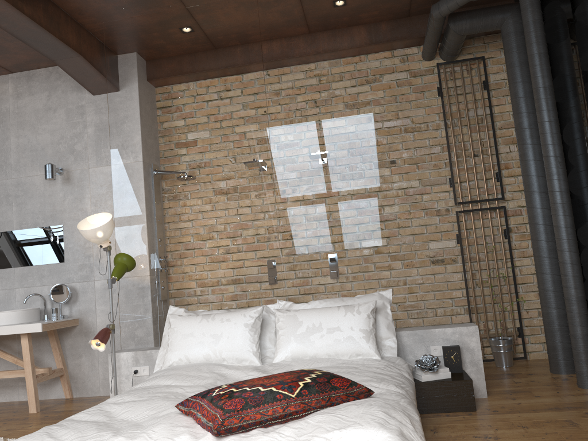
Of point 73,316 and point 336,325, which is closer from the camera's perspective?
point 336,325

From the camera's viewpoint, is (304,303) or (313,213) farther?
(313,213)

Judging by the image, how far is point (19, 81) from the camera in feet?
17.6

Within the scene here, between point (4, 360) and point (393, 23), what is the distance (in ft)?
15.9

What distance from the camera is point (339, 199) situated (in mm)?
4050

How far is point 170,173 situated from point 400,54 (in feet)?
6.97

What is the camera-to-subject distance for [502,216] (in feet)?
15.6

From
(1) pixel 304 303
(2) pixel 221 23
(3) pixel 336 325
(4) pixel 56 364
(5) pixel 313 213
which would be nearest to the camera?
(3) pixel 336 325

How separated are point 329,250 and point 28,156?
337 cm

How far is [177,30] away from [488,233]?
3.36 m

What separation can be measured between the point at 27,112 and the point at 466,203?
4535 mm

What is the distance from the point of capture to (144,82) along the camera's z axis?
4.42m

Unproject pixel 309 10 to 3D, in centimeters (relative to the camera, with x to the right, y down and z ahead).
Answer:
(13, -175, 424)

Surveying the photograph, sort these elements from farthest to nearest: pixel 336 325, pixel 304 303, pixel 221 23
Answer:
pixel 221 23 > pixel 304 303 > pixel 336 325

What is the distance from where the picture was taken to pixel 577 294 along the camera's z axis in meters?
3.59

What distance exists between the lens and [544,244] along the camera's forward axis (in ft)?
13.5

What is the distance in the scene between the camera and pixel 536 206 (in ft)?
13.7

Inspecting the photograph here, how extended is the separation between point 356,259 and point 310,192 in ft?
2.15

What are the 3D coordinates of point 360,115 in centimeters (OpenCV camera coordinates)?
(53, -85, 409)

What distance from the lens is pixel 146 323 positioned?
13.8 feet

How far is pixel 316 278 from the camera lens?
13.2 feet

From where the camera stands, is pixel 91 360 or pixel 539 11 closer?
pixel 539 11

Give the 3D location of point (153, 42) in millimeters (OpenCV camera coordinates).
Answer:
(-1231, -1557, 4448)
